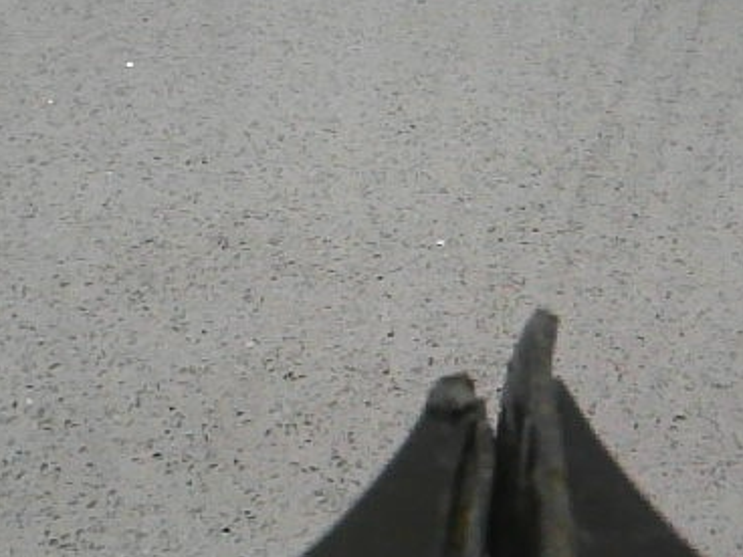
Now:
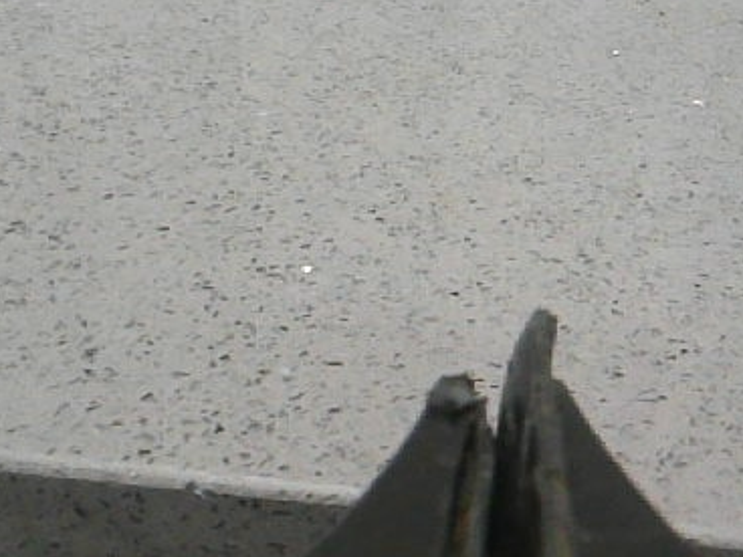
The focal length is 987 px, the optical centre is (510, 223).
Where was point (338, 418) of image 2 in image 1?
out of view
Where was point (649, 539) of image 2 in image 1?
on the gripper
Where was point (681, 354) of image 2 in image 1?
hidden
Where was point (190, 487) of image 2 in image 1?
out of view
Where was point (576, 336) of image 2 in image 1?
hidden
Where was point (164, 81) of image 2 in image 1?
out of view
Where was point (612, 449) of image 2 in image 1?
out of view
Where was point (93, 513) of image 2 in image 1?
out of view
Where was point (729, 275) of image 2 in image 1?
hidden
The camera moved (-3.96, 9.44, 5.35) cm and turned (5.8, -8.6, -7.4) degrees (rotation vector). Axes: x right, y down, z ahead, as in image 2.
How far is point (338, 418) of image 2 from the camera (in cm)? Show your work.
In image 1: out of view, so can't triangulate
Estimated depth ≈ 20.1 cm
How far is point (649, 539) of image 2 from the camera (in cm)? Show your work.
In image 1: it moves with the camera, so can't triangulate
Estimated depth ≈ 8.2 cm
